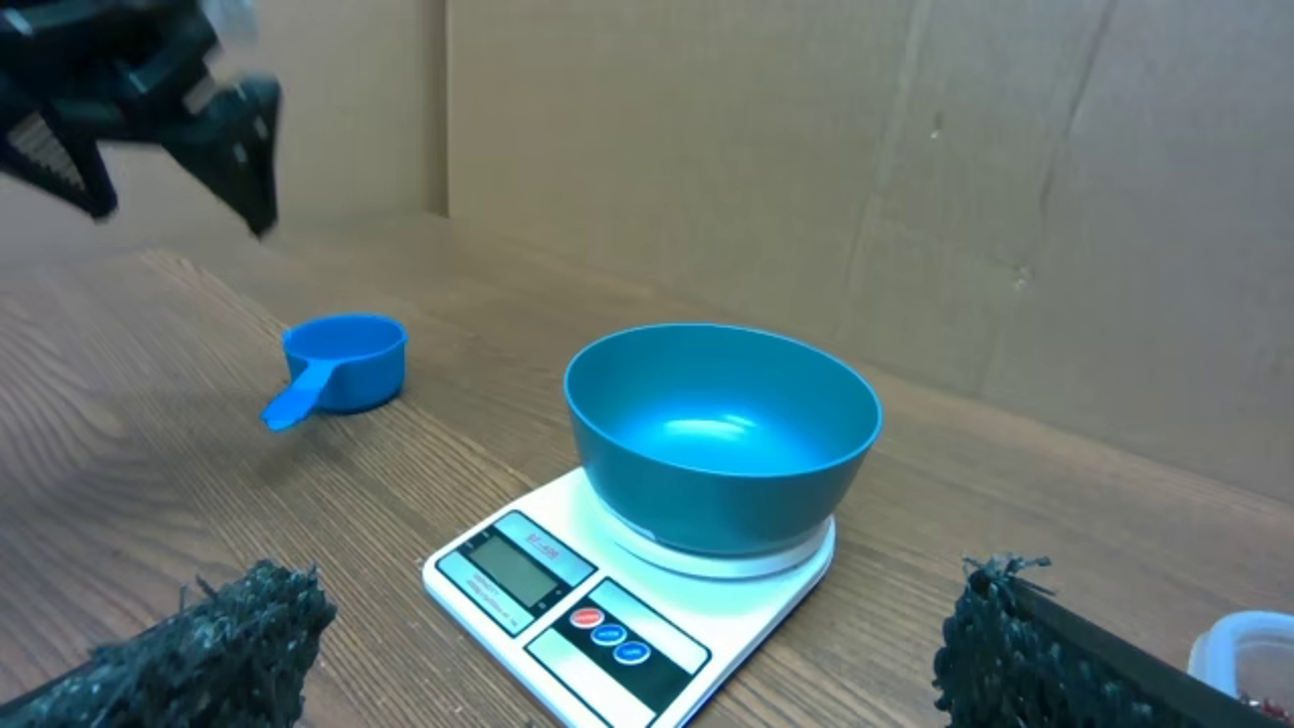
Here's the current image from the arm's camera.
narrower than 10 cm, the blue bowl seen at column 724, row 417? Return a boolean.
False
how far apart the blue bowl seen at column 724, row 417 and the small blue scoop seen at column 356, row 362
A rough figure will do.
26 cm.
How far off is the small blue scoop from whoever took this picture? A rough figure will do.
47 cm.
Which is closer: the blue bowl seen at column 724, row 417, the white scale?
The white scale.
